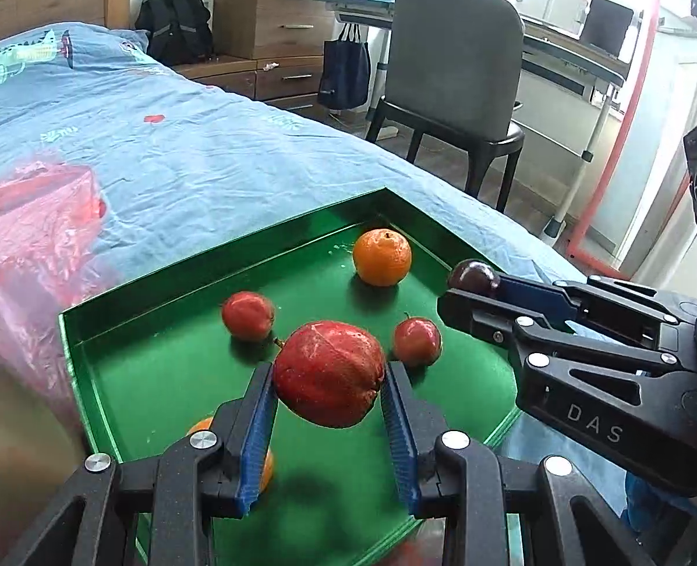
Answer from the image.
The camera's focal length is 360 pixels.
Next: the green tray located at <92, 348> or the big red apple located at <329, 383>, which is closer to the camera?
big red apple

Tell me how far into the scene the surface at <576, 256> sits, measured from the camera. Measure in m. Digits only.
1.329

Tell me by how much the surface at <133, 37> is farther from the camera than the bed located at <185, 156>. Measure in m. Digits only.
0.558

Determine whether the surface at <576, 35> is positioned at a distance of less than 0.7 m from the camera. True or false?
false

please estimate depth for the surface at <75, 193>
Measure in m. Digits only.
0.310

What's the depth of the surface at <399, 150> in this frame, in m? Digits only.
1.765

the surface at <393, 74> further than 2.2 m from cam
True or false?
false

